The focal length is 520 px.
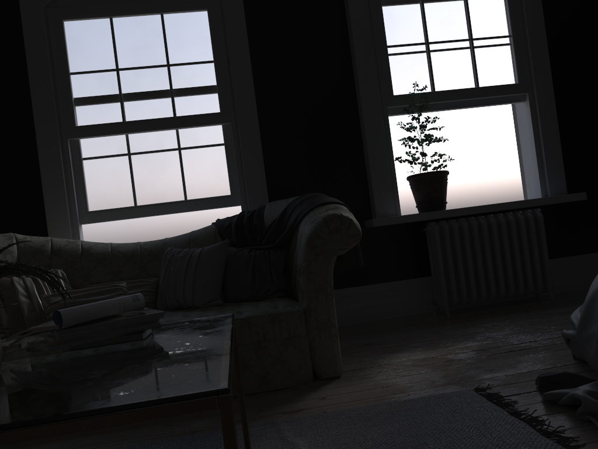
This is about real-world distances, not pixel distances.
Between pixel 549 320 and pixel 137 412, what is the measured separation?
3554 millimetres

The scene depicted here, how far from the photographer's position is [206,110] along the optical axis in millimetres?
4501

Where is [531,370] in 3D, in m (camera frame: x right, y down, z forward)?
(1.19, 0.70, 2.65)

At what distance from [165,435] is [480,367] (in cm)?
168

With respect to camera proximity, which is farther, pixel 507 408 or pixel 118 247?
pixel 118 247

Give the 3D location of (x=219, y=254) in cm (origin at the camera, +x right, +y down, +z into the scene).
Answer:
(-54, 13, 353)

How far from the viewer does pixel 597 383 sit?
7.27 ft

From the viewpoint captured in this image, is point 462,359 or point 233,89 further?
point 233,89

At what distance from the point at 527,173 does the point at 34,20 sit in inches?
185

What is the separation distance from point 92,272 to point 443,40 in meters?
3.64

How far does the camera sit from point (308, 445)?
2.04m

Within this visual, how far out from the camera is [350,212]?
3215 millimetres

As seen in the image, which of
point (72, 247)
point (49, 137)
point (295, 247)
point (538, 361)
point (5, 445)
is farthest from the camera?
point (49, 137)

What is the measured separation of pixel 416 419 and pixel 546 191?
135 inches

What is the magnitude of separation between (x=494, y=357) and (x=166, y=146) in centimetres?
311

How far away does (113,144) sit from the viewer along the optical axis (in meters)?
4.46

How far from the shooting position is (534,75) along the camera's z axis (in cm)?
481

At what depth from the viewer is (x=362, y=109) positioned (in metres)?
4.61

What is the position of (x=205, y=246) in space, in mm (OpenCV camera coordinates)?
(-695, 86, 3863)

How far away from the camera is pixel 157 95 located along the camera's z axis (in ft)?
14.6

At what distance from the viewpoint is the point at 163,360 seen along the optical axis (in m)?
1.27

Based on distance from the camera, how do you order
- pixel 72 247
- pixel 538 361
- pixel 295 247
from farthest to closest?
1. pixel 72 247
2. pixel 295 247
3. pixel 538 361

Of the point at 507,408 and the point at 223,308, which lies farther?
the point at 223,308
